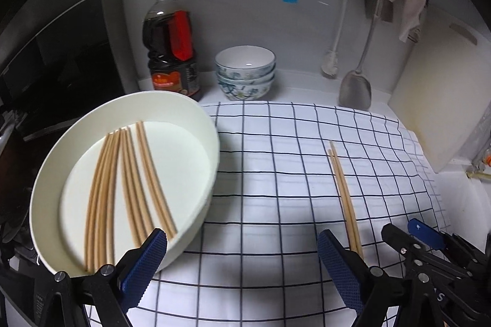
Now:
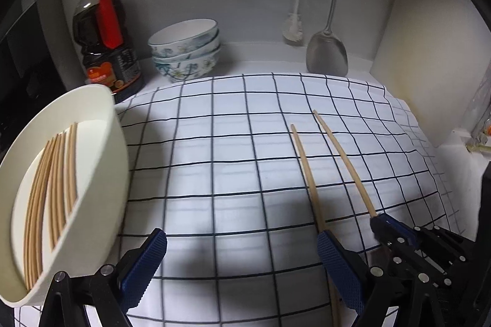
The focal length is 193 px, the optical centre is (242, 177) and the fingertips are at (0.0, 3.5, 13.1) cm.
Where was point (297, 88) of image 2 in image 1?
[332, 120]
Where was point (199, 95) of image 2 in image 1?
[259, 116]
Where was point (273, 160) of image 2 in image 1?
[316, 175]
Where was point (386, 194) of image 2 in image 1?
[392, 206]
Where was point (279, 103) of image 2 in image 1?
[319, 131]
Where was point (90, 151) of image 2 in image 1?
[167, 150]
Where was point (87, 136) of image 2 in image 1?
[159, 136]
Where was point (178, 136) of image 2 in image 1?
[245, 148]
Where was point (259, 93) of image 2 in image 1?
[305, 121]
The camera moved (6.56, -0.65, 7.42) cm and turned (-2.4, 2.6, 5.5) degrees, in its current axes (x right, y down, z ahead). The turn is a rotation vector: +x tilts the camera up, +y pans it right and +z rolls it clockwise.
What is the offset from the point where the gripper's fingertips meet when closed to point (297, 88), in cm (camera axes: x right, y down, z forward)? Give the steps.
Same point in image 1: (332, 120)
Lens distortion: too large to triangulate
Estimated depth ≈ 27.0 cm
Right of the camera ≈ 8.6 cm
Down from the camera ≈ -13.9 cm
Offset = (right, down, depth) - fingertips = (8.6, -13.9, 27.0) - (0.0, 3.5, 13.1) = (8.6, -17.4, 13.9) cm
If I closed now, would that point be between the fingertips? no
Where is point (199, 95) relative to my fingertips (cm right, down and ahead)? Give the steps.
Same point in image 1: (259, 116)
Lens distortion: too large to triangulate
Estimated depth ≈ 25.6 cm
Right of the camera ≈ -6.3 cm
Down from the camera ≈ -11.9 cm
Offset = (right, down, depth) - fingertips = (-6.3, -11.9, 25.6) - (0.0, 3.5, 13.1) = (-6.3, -15.4, 12.5) cm
If I closed now, would that point be between the fingertips? no
